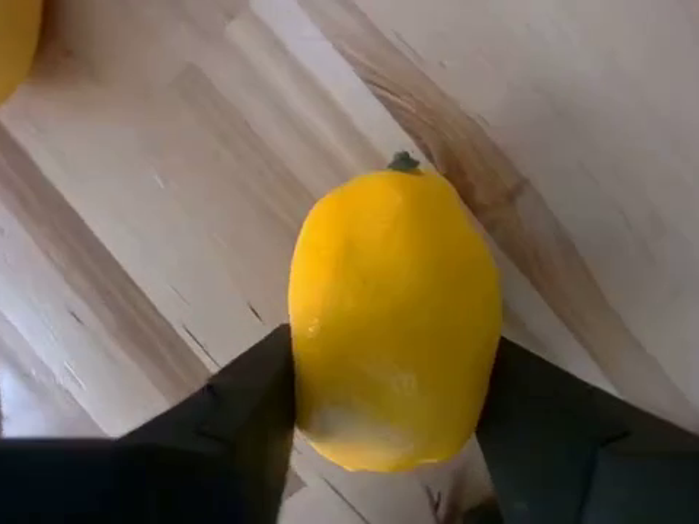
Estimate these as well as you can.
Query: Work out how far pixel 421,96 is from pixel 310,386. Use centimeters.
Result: 8.6
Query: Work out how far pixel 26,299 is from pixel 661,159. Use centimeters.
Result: 19.7
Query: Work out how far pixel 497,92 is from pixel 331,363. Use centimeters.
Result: 8.9
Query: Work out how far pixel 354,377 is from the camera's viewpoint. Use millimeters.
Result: 79
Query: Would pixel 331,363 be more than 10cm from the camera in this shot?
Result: Nope.
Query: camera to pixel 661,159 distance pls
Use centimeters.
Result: 12.3
